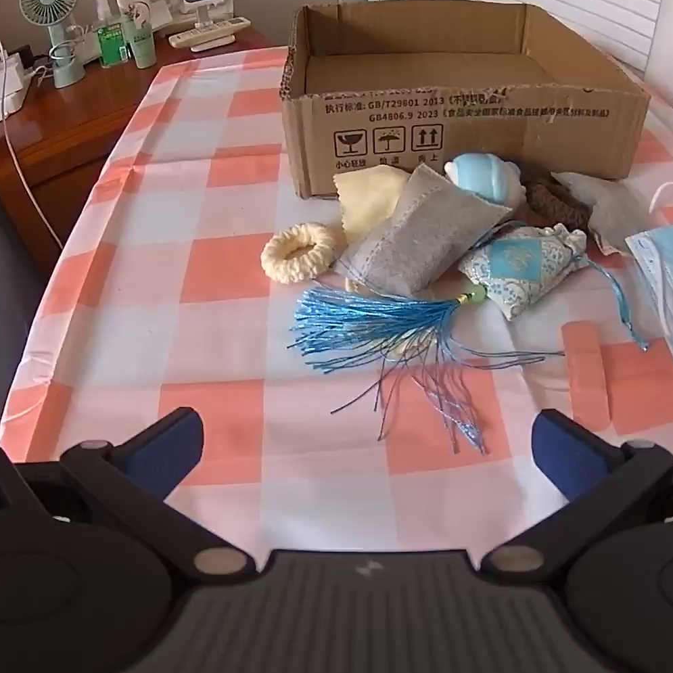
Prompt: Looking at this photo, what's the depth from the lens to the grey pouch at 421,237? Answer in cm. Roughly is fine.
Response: 27

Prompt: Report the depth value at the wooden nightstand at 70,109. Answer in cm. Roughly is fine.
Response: 61

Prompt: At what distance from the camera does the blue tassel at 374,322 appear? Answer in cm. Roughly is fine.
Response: 26

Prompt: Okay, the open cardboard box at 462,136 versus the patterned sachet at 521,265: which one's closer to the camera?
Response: patterned sachet

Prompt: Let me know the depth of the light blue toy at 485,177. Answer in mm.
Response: 287

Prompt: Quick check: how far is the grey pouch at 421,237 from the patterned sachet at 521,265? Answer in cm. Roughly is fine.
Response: 6

